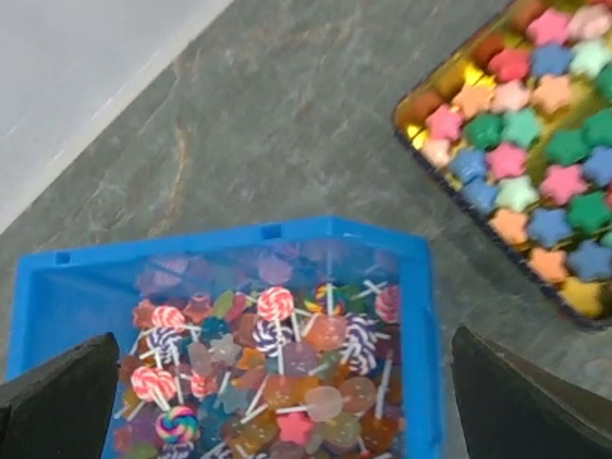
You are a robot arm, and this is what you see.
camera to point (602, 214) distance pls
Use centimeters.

around 32.8 cm

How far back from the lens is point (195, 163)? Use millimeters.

around 464 mm

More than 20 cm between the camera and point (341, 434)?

yes

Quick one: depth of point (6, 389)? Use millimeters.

around 100 mm

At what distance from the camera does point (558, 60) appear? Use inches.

around 14.2 in

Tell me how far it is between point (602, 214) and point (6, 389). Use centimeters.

around 31.6 cm

